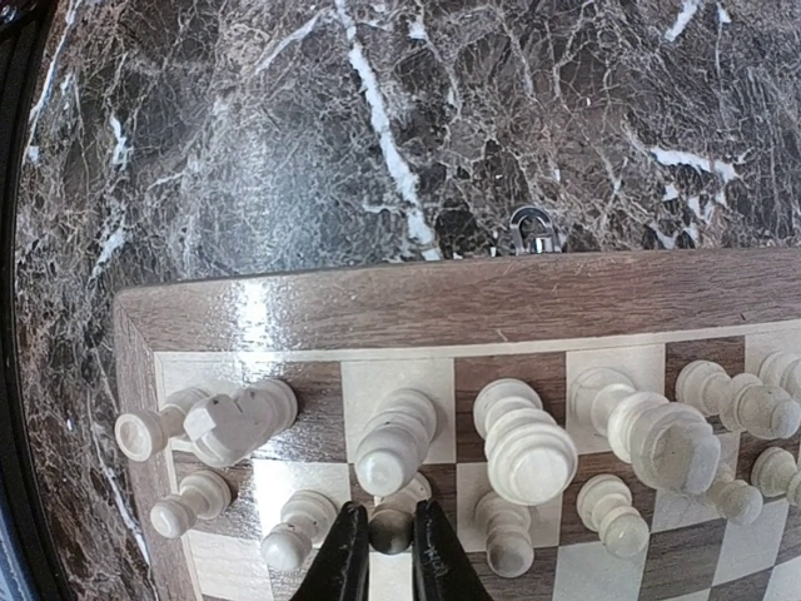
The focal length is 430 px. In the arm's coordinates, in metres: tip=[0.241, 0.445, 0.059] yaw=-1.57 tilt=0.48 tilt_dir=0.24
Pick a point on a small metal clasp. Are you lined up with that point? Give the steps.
Small metal clasp: pixel (546, 241)
Going straight down, the gripper lands at: (407, 458)
Gap right in the picture ≈ 0.046 m
Gap up in the picture ≈ 0.072 m
Picture right, in the arm's axes = (cos(yaw), sin(yaw)) = (cos(-1.57), sin(-1.57)) = (0.001, -1.000)
Picture up, in the arm's axes = (-sin(yaw), cos(yaw)) = (1.000, 0.001)
Move = gap right · picture right + gap up · picture up = 0.046 · (0.001, -1.000) + 0.072 · (1.000, 0.001) = (0.072, -0.046) m
New position = tip + move = (0.241, 0.445) + (0.072, -0.046) = (0.313, 0.399) m
Length of the move = √(0.072² + (-0.046)²) = 0.085 m
Lined up (within 0.02 m)? 0.085 ≥ 0.02, so no
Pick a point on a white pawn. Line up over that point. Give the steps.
White pawn: pixel (309, 512)
Going straight down, the gripper lands at: (407, 458)
Gap right in the picture ≈ -0.024 m
Gap up in the picture ≈ -0.006 m
Picture right, in the arm's axes = (cos(yaw), sin(yaw)) = (cos(-1.57), sin(-1.57)) = (0.001, -1.000)
Picture up, in the arm's axes = (-sin(yaw), cos(yaw)) = (1.000, 0.001)
Move = gap right · picture right + gap up · picture up = -0.024 · (0.001, -1.000) + (-0.006) · (1.000, 0.001) = (-0.006, 0.024) m
New position = tip + move = (0.241, 0.445) + (-0.006, 0.024) = (0.235, 0.469) m
Length of the move = √((-0.006)² + 0.024²) = 0.025 m
Lined up before the move (within 0.02 m)? 0.025 ≥ 0.02, so no
